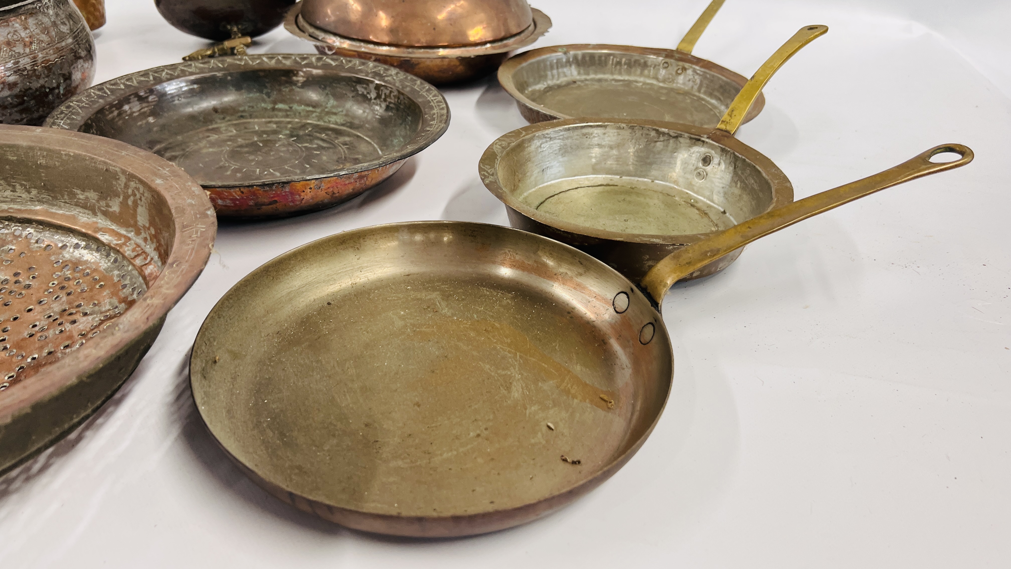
From the lens, the pan rim lip at <479, 515> is about 370 mm away.
From the lens, the copper saucepan at <451, 370> is about 489 mm away.
Relative to the camera, the tarnished brass handle at <791, 217> sits at a depth of 510 mm.
The surface at <674, 163> is at a depth of 683 mm.
The straight-line distance between the pan rim lip at <479, 515> and the copper saucepan at <451, 370> is 131 mm.
The Euclidean distance from the tarnished brass handle at <791, 217> to the surface at <256, 305> measures 332 mm.
The estimated depth of the surface at <865, 244> from the camera is 672 mm.
